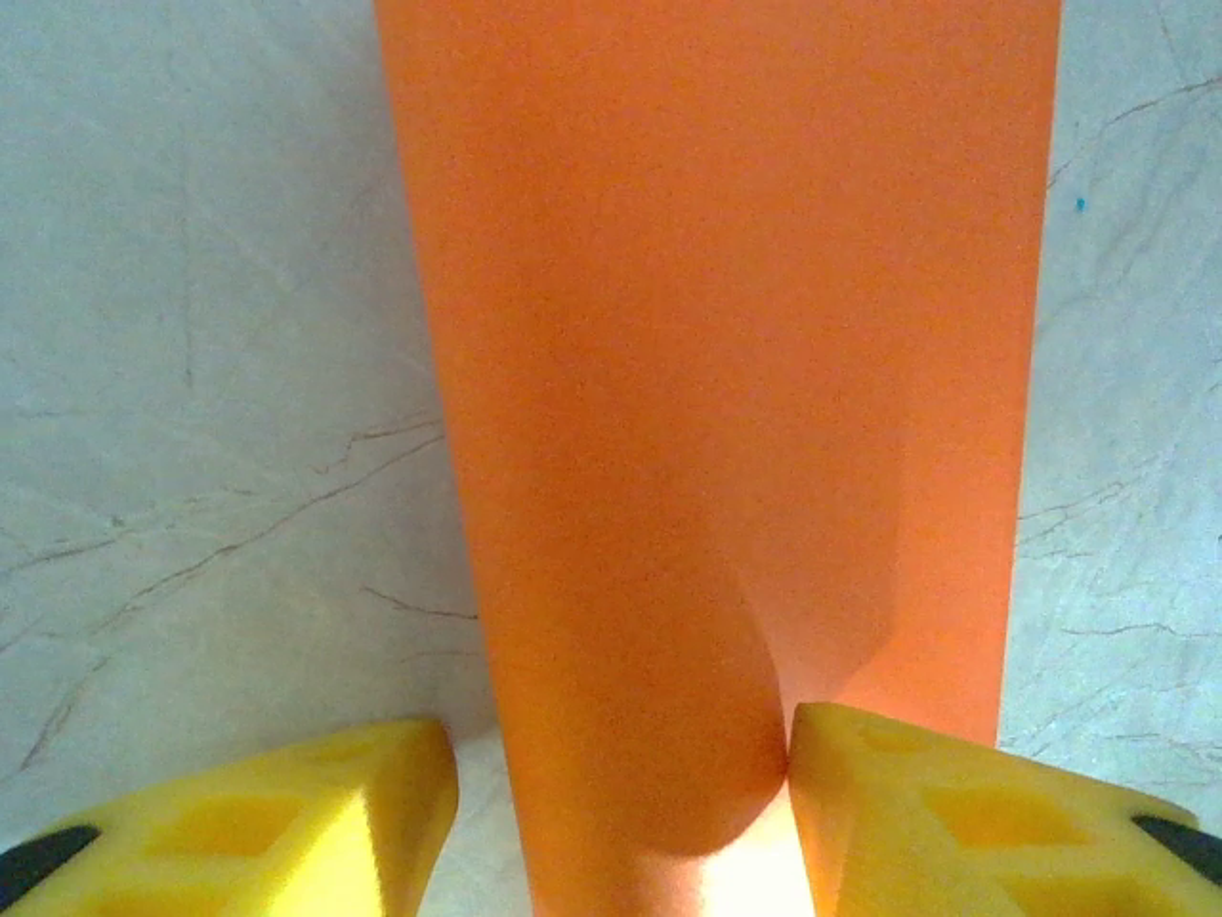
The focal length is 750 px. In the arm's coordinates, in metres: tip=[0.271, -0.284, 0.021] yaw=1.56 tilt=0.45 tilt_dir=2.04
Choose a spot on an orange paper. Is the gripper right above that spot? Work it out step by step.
Orange paper: at (726, 381)
Where the gripper would land: (605, 742)
Offset right in the image ≈ 0.016 m
Offset up in the image ≈ 0.044 m
Image right, in the arm's axes = (cos(yaw), sin(yaw)) = (cos(1.56), sin(1.56)) = (0.011, 1.000)
Image up, in the arm's axes = (-sin(yaw), cos(yaw)) = (-1.000, 0.011)
Move = offset right × image right + offset up × image up = 0.016 × (0.011, 1.000) + 0.044 × (-1.000, 0.011) = (-0.044, 0.016) m
Goal = tip + move = (0.271, -0.284) + (-0.044, 0.016) = (0.227, -0.268) m
Length of the move = √((-0.044)² + 0.016²) = 0.047 m
Lined up (within 0.02 m)? 0.047 ≥ 0.02, so no
